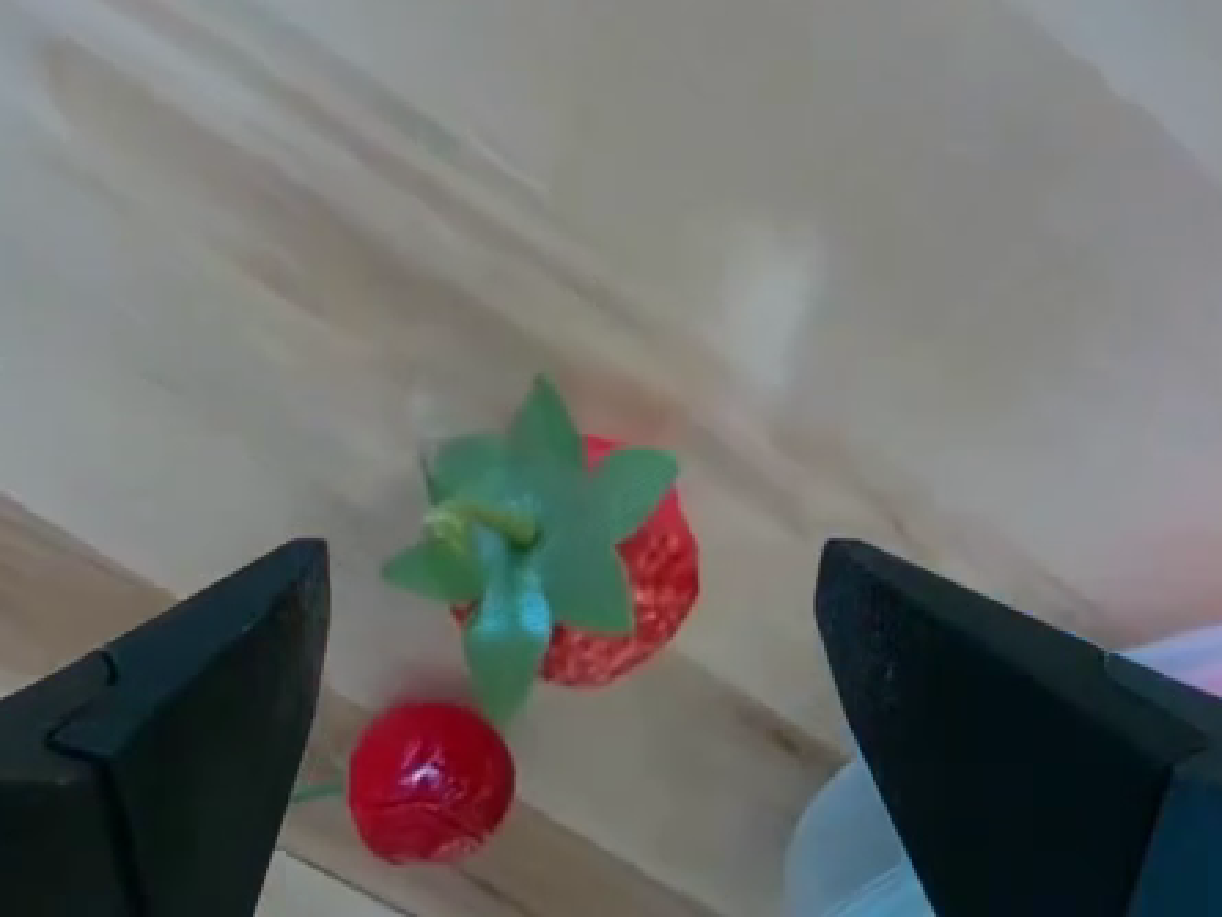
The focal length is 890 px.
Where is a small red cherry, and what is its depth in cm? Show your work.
Position in the image: (429, 775)
Endpoints: (350, 783), (512, 783)
Apparent size = 512 - 350 = 162 px
True size ≈ 2.5 cm
Depth = focal length × true size / apparent size = 890 × 2.5 / 162 = 13.7 cm
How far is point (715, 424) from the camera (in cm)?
11.9
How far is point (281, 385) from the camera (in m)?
0.124
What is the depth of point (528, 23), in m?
0.099
